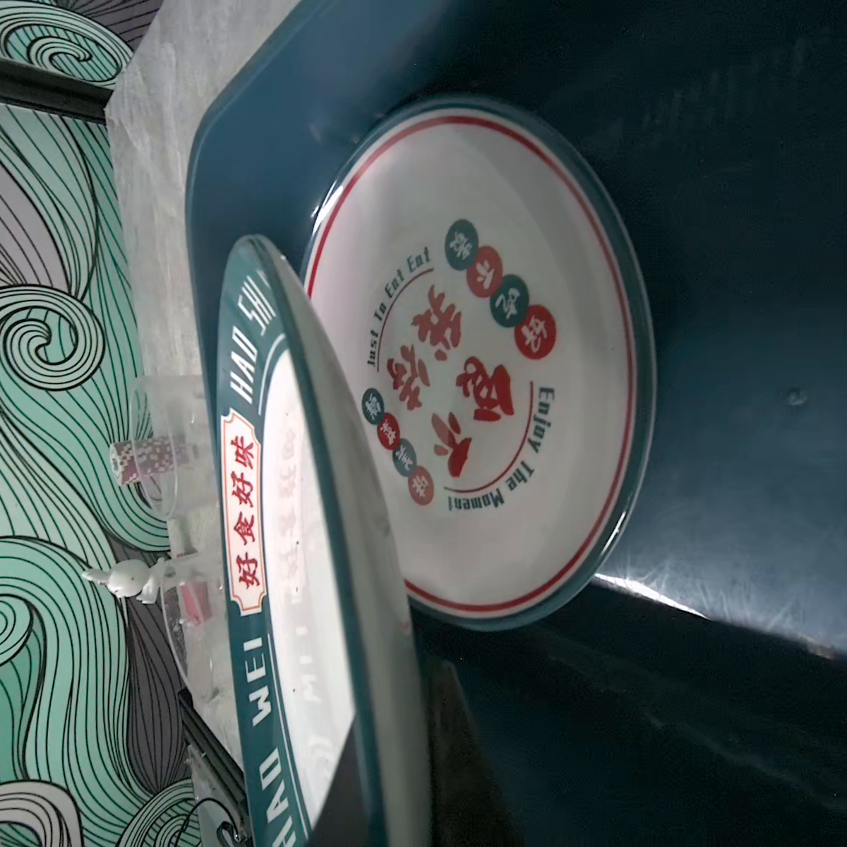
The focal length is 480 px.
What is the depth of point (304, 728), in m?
0.18
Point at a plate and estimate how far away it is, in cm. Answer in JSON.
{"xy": [477, 286], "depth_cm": 19.0}
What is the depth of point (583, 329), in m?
0.15
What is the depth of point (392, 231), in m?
0.22
